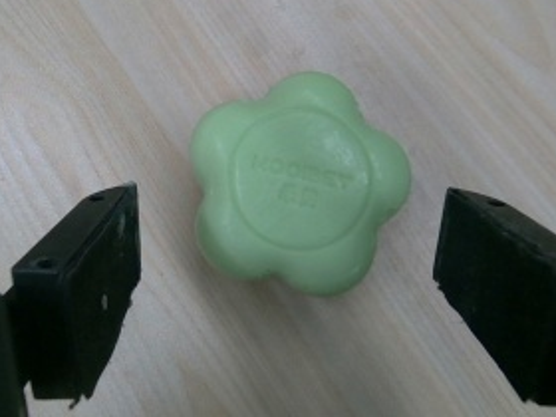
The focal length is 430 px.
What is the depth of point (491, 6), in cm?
16.3
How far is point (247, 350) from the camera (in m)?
0.147
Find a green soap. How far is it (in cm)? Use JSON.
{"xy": [302, 173], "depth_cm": 11.8}
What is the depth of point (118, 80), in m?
0.156
